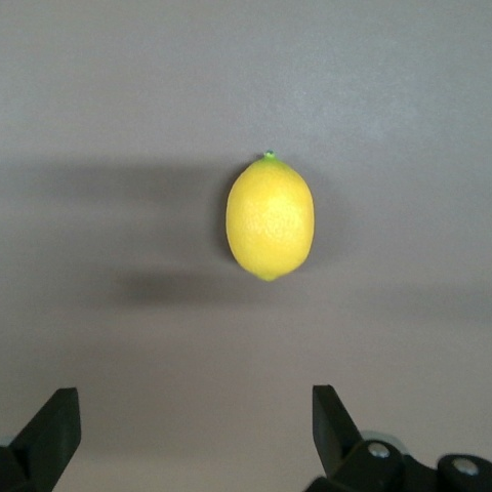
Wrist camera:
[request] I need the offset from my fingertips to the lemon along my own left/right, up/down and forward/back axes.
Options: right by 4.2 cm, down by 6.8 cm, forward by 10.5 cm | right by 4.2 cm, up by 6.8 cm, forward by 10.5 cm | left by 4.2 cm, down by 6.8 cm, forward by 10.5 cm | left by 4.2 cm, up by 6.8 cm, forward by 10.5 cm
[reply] right by 4.2 cm, up by 6.8 cm, forward by 10.5 cm
